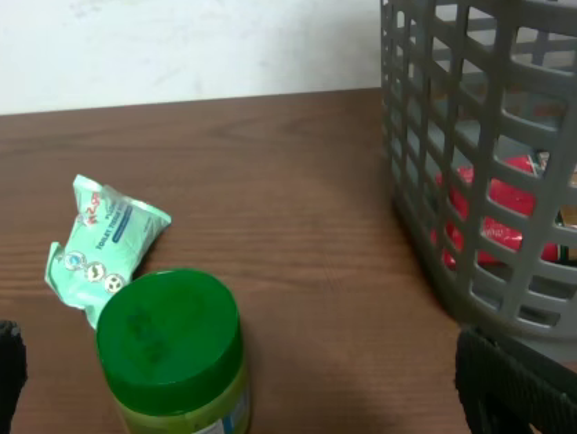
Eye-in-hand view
(1) Relative to where the hand is now, is the mint-green sachet seen at (119, 224) left or right?
Solution: Left
(2) Say the depth of the green-lidded jar seen at (169, 326).
Solution: About 0.204 m
(3) Does reaching the green-lidded jar seen at (169, 326) mean moving the hand left or right?
Solution: Left
(4) How far forward must the end effector still travel before its fingertips draw even with the mint-green sachet seen at (119, 224)?
Solution: About 0.220 m
